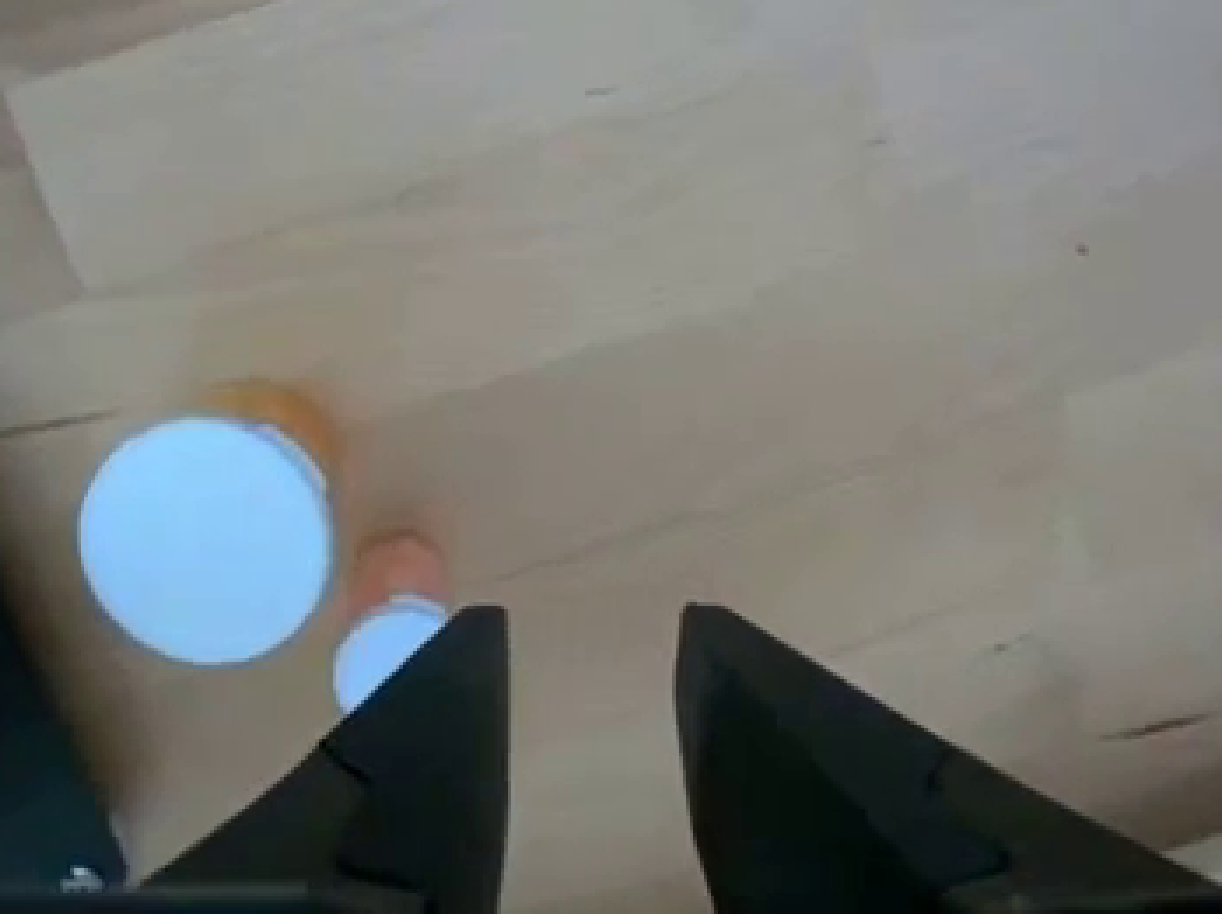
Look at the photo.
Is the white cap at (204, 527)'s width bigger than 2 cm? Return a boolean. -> true
